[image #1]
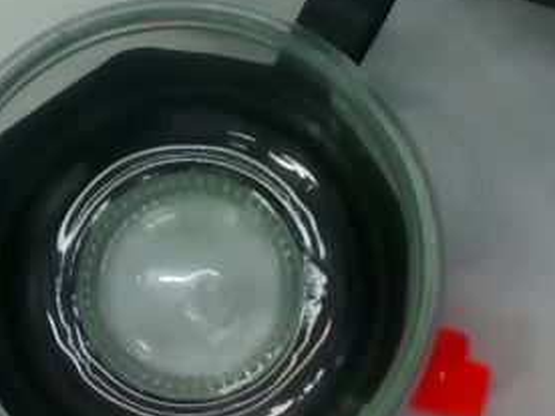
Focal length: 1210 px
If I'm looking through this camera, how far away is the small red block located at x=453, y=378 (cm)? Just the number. 21.1
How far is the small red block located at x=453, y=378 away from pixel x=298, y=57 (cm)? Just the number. 6.2
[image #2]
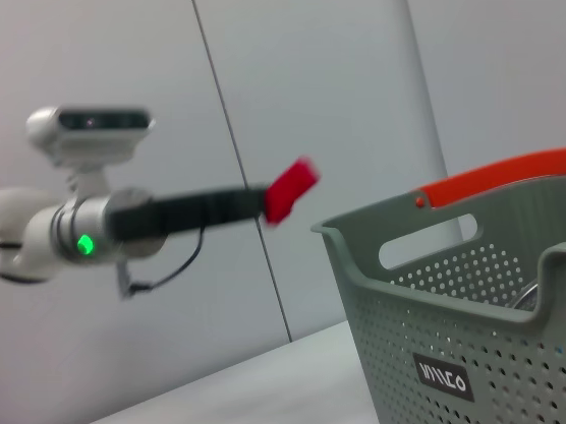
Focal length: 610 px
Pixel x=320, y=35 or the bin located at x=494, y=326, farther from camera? pixel x=320, y=35
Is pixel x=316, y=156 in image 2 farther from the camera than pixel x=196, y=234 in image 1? yes
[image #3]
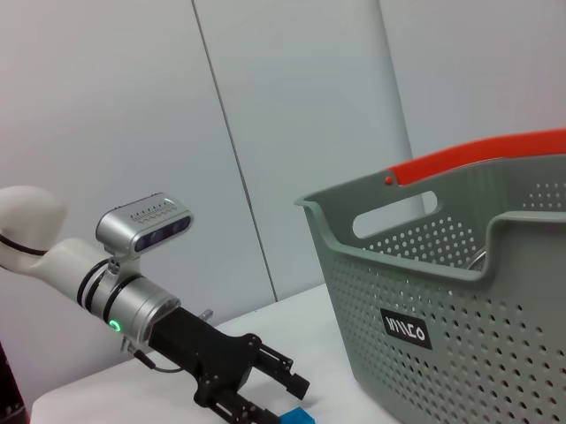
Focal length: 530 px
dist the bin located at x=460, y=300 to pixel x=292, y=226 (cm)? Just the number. 57.9
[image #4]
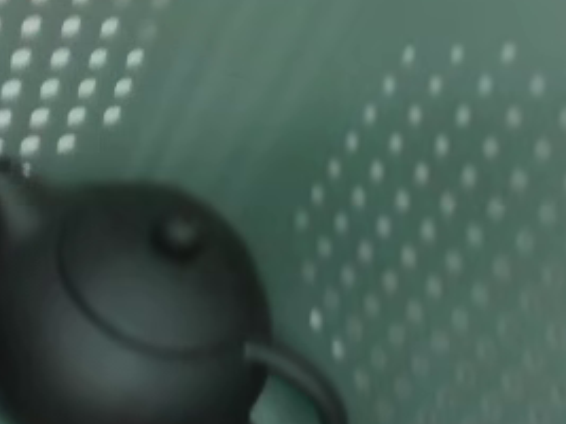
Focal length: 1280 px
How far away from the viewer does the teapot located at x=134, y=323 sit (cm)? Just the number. 31.4
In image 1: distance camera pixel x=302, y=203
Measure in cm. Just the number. 21.0
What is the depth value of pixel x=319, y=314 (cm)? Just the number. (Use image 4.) 35.9
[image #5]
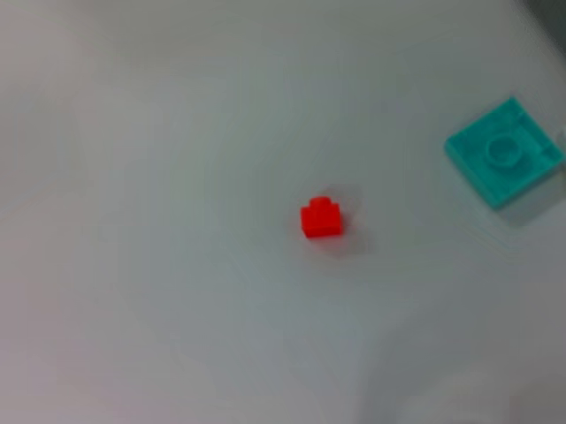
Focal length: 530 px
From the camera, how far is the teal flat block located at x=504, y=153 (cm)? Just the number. 21.5
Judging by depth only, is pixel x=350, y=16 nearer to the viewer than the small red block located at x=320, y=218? no
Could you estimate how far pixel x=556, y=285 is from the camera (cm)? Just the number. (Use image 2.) 26.9
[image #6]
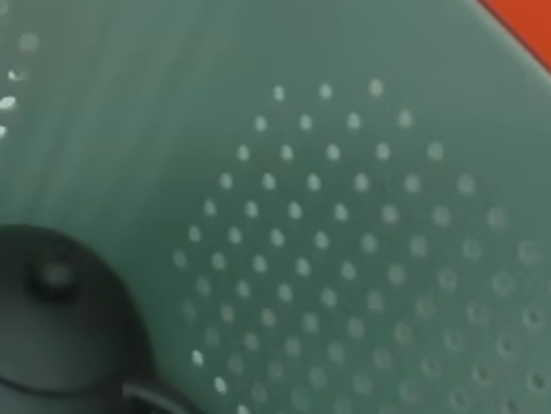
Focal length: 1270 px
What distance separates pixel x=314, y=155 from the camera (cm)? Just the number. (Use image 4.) 34.3
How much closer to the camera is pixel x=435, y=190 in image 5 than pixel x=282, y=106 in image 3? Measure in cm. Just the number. 64.3
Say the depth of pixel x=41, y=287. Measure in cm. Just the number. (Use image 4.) 31.5
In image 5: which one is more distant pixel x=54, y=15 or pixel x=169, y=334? pixel x=54, y=15
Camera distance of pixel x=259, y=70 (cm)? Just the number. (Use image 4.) 33.8
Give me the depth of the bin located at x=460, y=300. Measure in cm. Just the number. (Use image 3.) 32.4
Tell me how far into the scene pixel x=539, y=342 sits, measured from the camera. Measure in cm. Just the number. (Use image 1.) 22.1
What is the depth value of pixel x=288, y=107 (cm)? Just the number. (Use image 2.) 86.5
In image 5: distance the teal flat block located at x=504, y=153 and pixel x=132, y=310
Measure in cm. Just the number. 16.5
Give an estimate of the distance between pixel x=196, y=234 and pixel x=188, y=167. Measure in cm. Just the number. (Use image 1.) 1.2
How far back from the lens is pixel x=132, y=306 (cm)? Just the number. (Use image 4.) 31.5
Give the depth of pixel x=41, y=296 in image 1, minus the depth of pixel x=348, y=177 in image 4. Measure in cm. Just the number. -12.9
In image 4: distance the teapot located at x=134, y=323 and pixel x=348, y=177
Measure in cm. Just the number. 6.8
